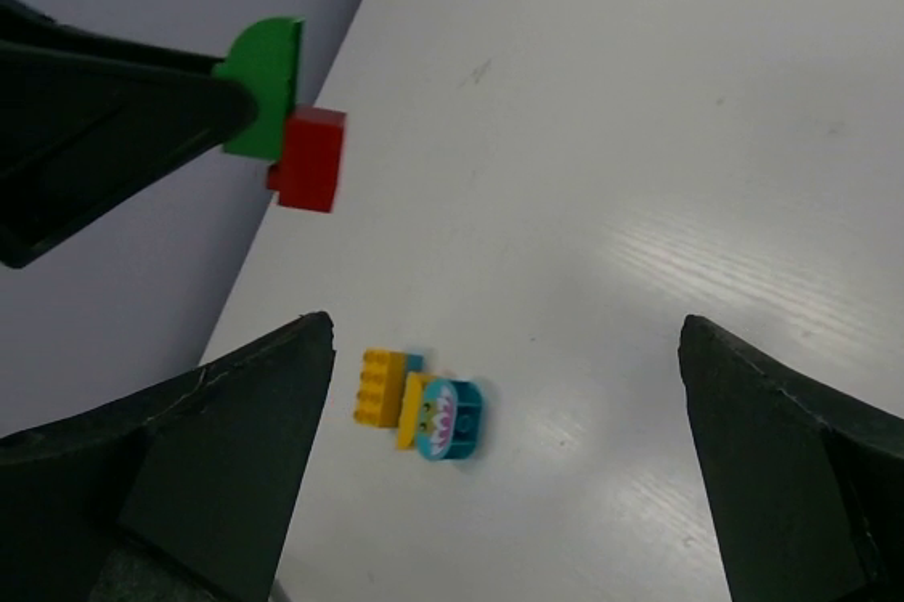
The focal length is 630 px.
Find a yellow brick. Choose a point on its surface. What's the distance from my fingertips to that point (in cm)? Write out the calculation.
Where the fingertips would meet: at (504, 328), depth: about 14.9 cm
Yellow brick: at (419, 381), depth: about 50.8 cm
Forward = object depth - fingertip depth = 50.8 - 14.9 = 35.9 cm
Right of the fingertips: about -8.1 cm
Down from the fingertips: about 8.7 cm
Distance = sqrt(forward^2 + right^2 + down^2) = sqrt(35.9^2 + (-8.1)^2 + 8.7^2) = 37.8 cm
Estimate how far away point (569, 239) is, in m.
0.494
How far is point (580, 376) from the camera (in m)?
0.459
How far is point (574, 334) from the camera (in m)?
0.471
